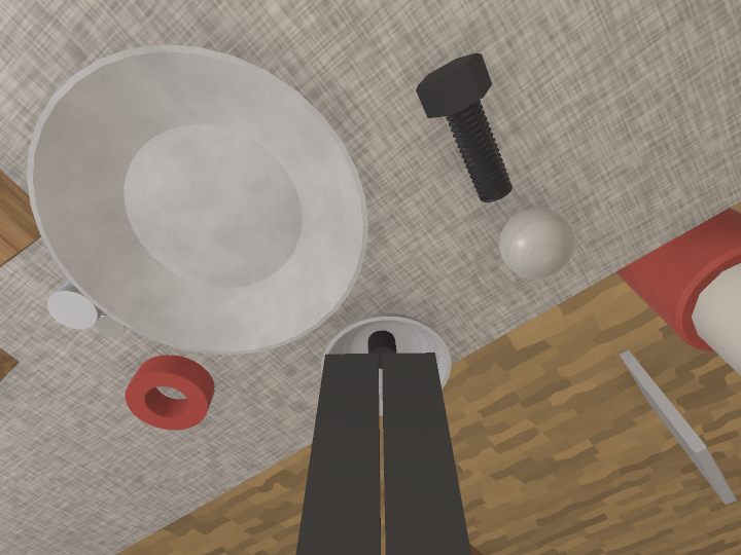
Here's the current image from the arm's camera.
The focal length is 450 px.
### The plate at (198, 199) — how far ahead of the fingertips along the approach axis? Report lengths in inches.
6.4 in

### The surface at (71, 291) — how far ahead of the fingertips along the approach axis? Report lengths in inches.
5.6 in

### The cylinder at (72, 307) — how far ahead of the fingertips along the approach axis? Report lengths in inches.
5.6 in

